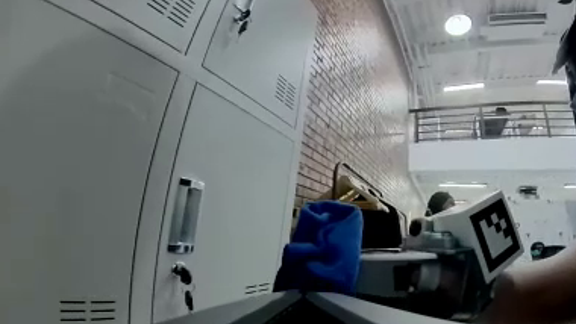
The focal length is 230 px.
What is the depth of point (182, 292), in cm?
29.4
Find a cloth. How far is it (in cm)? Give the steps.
Location: (325, 243)
Edge pixels: (288, 243), (361, 249)
Size in pixels = √((361 - 288)² + (249 - 243)²) = 73 px
Real size ≈ 5.0 cm
Distance = focal length · real size / size in pixels = 230 · 5.0 / 73 = 15.8 cm
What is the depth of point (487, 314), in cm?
16.4
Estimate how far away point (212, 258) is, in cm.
34.1
